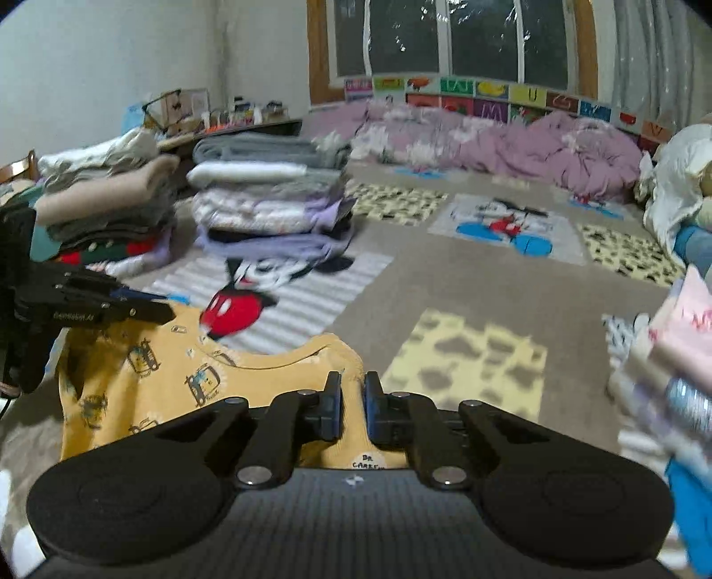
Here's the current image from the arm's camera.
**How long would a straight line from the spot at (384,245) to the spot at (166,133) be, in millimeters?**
My estimate is 1631 mm.

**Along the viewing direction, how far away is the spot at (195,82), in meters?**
1.601 m.

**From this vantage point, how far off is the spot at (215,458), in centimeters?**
It's roughly 6.3 cm from the lens.

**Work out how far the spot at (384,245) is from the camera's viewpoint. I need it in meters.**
I'd say 0.521 m.

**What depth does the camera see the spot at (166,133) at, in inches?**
It's roughly 56.7 in from the lens.

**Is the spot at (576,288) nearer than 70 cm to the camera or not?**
Yes.

